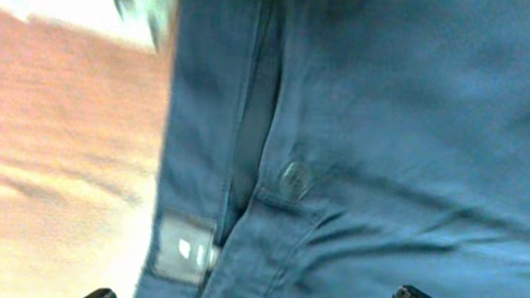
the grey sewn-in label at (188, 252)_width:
36 mm.
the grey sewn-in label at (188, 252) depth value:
214 mm.
